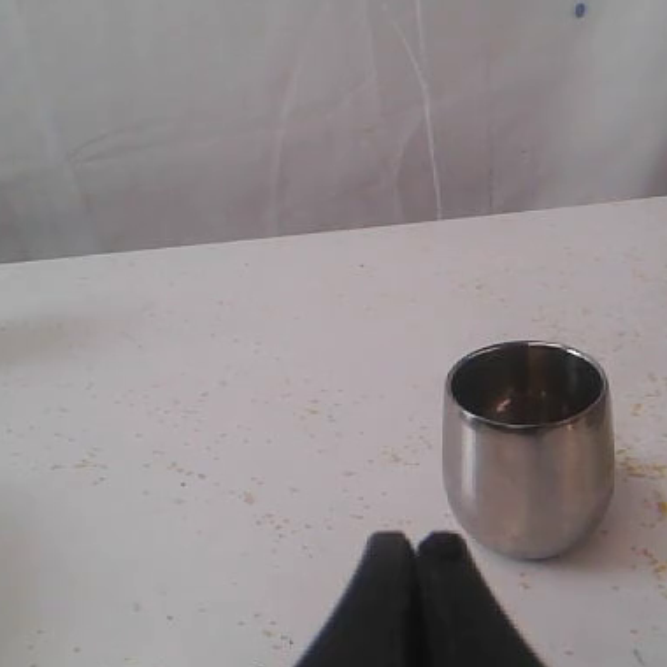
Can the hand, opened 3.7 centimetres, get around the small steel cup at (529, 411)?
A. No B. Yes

A

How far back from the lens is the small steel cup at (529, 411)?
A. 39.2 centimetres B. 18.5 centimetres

A

